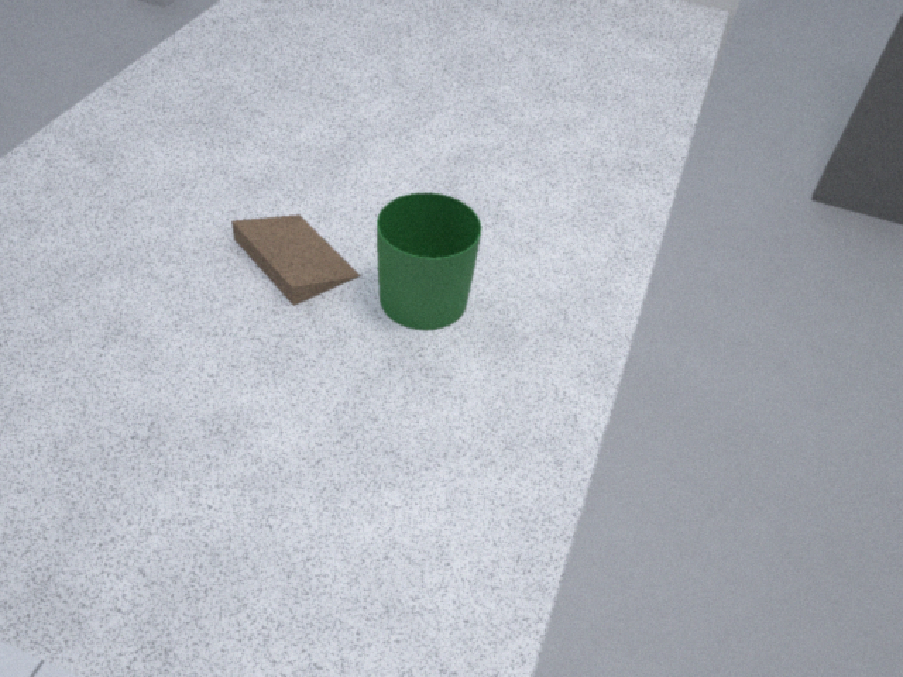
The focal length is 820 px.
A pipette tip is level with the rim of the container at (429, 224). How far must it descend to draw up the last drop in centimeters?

9

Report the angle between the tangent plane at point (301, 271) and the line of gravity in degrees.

72

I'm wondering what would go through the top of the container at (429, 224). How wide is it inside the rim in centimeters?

10

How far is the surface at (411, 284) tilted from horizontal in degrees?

88

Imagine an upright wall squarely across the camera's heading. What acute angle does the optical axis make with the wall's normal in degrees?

46

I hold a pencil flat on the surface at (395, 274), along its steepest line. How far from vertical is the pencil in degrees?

2

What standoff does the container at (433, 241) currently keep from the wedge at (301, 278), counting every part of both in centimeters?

3

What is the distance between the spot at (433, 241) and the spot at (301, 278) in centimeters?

14

